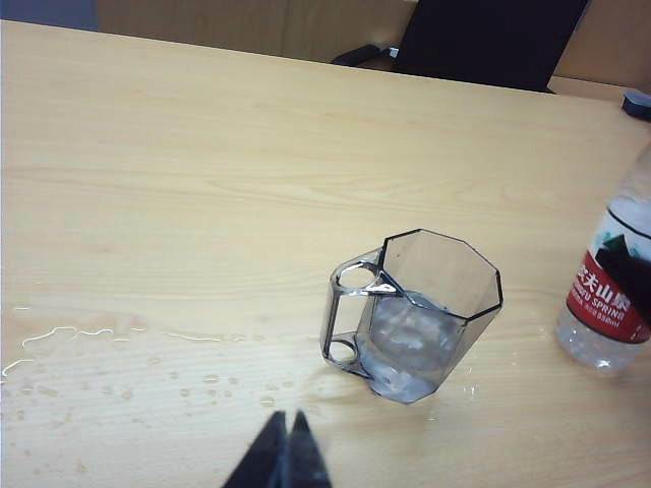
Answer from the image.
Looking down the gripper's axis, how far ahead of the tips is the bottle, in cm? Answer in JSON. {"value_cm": 22.8}
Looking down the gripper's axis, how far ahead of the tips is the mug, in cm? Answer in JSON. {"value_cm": 14.6}
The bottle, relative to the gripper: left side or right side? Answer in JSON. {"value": "right"}
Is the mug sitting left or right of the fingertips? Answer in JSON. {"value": "right"}
